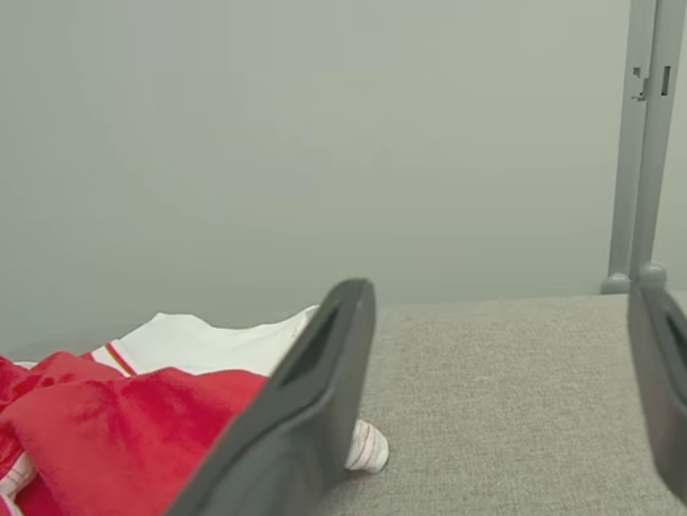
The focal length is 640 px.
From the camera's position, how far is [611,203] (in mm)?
716

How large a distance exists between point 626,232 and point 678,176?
0.09 meters

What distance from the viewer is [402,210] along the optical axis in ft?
2.38

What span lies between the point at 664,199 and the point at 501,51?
27.2 cm

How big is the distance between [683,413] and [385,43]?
2.077 ft

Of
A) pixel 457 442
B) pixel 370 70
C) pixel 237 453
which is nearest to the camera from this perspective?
pixel 237 453

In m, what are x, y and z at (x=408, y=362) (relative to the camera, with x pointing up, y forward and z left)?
(-0.064, 0.396, -0.040)

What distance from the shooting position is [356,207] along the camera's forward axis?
2.384ft

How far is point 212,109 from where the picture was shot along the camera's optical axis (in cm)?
69.0

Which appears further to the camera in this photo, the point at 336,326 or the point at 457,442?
the point at 457,442

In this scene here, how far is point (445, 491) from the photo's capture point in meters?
0.29

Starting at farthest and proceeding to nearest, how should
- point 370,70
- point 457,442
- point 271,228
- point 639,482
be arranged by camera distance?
point 271,228
point 370,70
point 457,442
point 639,482

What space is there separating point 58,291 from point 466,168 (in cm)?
46.8

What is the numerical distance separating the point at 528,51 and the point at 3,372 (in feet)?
1.77

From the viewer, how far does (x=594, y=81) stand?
663 mm

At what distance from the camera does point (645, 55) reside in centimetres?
65.2

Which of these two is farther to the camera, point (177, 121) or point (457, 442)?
point (177, 121)

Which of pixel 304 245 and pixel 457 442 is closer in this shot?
pixel 457 442

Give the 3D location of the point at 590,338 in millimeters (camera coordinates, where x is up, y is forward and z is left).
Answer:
(-53, 400, -162)

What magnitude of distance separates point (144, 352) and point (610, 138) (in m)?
0.53

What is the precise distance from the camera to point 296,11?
0.65m

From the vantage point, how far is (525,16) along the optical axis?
2.102 feet

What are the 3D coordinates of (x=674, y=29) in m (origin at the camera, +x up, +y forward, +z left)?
(0.252, 0.643, -0.356)
